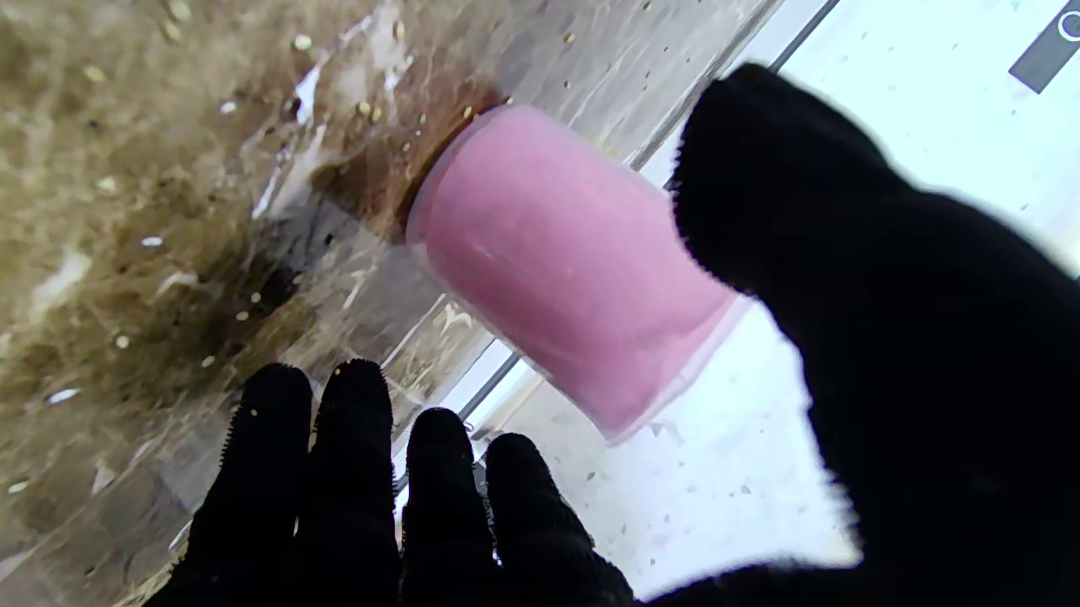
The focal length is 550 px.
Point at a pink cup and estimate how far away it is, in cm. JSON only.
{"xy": [564, 257], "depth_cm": 13.1}
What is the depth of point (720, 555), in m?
0.454
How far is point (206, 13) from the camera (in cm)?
7.1
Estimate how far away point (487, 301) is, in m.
0.146
